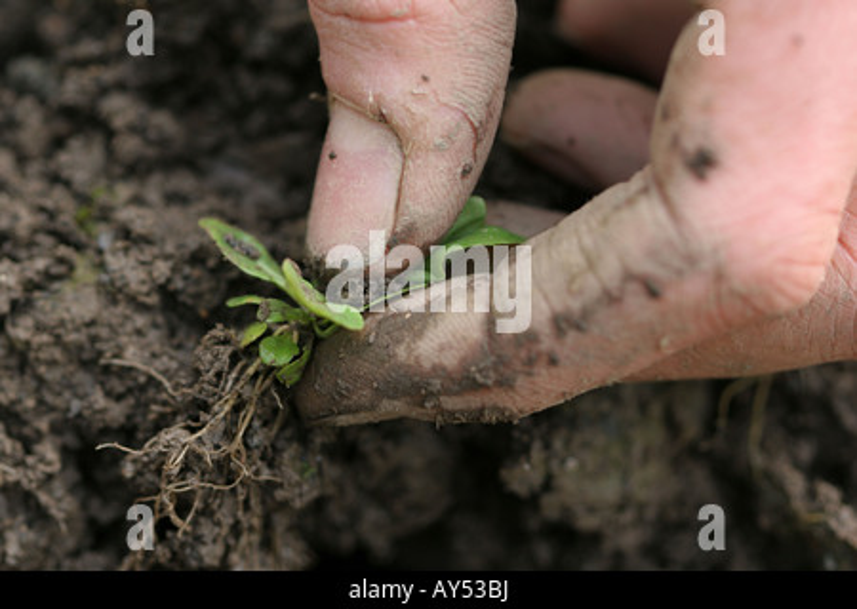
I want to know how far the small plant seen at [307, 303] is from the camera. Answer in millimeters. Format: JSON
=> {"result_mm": 146}
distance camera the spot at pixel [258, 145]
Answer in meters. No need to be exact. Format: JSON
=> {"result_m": 0.19}
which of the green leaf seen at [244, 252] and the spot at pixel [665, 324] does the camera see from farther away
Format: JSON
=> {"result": "green leaf seen at [244, 252]"}
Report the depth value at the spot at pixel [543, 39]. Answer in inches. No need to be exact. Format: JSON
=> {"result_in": 8}
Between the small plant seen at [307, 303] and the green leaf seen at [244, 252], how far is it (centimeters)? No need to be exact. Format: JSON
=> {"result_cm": 2}
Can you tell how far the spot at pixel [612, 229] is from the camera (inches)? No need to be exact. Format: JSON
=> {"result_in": 5}
